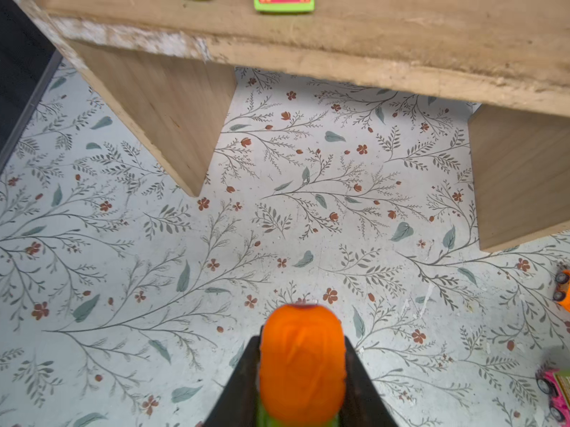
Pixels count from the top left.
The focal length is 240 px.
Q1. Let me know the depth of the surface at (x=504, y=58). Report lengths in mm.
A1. 110

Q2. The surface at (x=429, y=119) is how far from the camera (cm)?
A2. 36.1

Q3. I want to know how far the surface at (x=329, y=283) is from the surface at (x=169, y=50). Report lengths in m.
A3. 0.249

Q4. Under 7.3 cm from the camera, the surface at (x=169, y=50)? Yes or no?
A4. No.

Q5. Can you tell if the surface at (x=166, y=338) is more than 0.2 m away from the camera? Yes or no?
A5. Yes.

